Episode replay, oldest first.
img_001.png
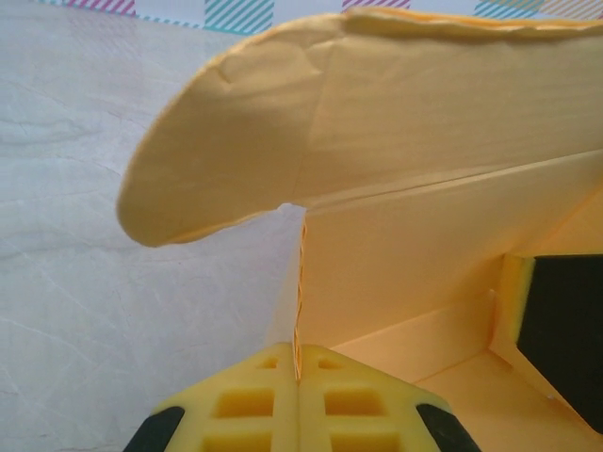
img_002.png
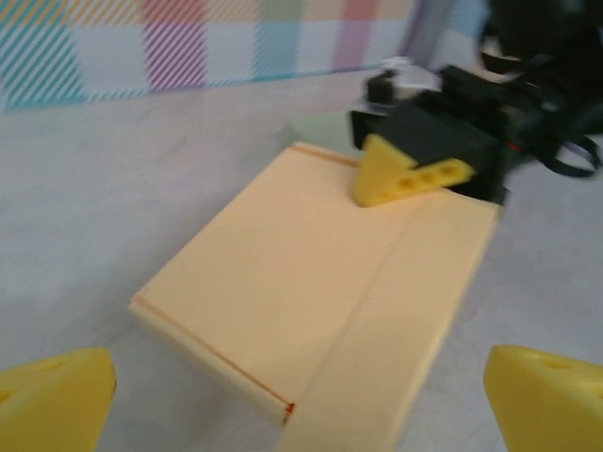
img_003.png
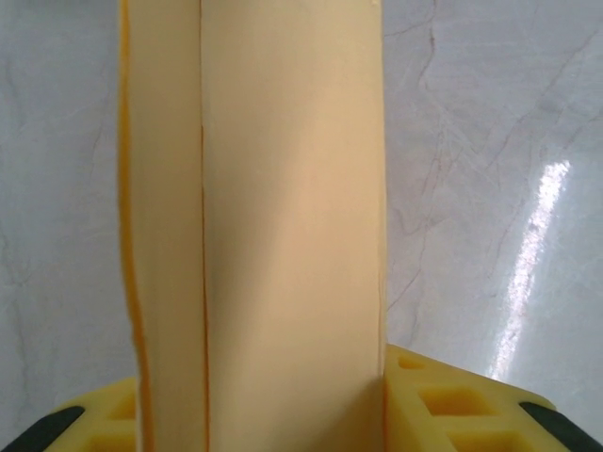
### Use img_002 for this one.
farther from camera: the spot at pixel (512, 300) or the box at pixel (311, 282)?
The spot at pixel (512, 300)

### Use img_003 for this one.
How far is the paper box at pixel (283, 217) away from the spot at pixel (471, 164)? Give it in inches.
~5.6 inches

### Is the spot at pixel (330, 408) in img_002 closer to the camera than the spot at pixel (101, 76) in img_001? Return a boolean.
True

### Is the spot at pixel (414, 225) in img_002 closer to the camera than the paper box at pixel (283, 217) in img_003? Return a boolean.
False

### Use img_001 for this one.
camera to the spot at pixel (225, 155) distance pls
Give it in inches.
~2.6 inches

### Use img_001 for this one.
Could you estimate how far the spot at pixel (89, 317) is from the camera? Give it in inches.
~7.4 inches

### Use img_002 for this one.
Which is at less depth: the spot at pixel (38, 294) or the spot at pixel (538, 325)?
The spot at pixel (38, 294)

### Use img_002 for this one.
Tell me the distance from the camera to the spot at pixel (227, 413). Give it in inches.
~9.1 inches

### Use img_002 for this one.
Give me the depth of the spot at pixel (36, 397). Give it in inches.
~2.7 inches

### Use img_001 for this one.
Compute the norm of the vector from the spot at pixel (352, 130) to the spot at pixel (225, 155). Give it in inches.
~1.0 inches

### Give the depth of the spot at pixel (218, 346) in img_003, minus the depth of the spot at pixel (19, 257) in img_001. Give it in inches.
-5.6 inches

